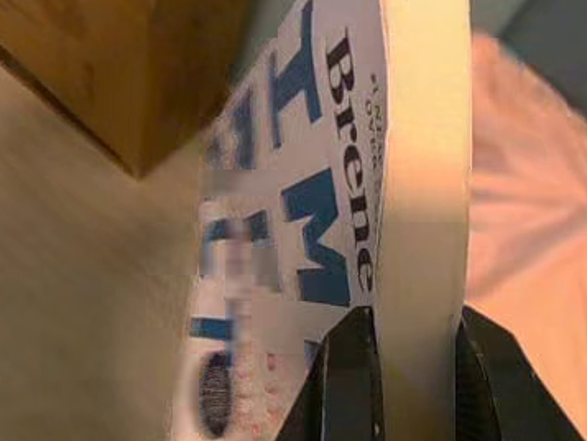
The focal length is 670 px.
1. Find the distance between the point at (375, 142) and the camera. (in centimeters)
Its depth is about 11.9 cm.
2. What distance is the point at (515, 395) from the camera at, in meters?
Around 0.078 m.
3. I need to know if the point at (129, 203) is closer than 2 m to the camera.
Yes.
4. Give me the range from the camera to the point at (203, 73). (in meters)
About 0.894 m from the camera.
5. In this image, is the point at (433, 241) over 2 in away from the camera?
Yes.
